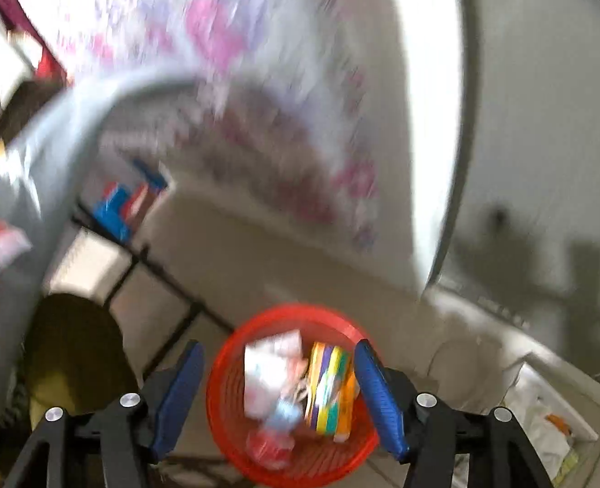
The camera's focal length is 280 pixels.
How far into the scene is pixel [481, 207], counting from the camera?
approximately 37cm

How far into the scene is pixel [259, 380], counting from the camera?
approximately 32cm

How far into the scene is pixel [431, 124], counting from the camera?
approximately 28cm

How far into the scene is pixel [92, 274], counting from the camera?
approximately 115cm

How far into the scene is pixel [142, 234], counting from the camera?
approximately 119cm

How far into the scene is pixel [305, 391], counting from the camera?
approximately 30cm

